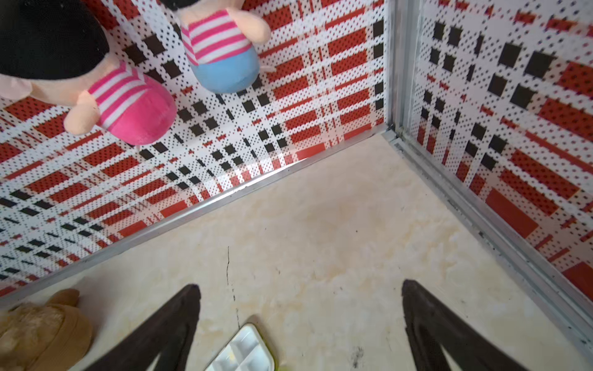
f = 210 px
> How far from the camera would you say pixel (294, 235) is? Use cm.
Approx. 36.4 cm
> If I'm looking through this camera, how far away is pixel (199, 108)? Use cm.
Approx. 37.6 cm
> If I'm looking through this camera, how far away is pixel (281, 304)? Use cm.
Approx. 30.2 cm
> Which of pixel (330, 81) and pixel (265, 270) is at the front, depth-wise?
Pixel (265, 270)
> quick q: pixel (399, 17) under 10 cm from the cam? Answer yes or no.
No
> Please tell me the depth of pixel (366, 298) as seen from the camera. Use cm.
Approx. 27.5 cm
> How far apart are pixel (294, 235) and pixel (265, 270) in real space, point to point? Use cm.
Approx. 7.1 cm
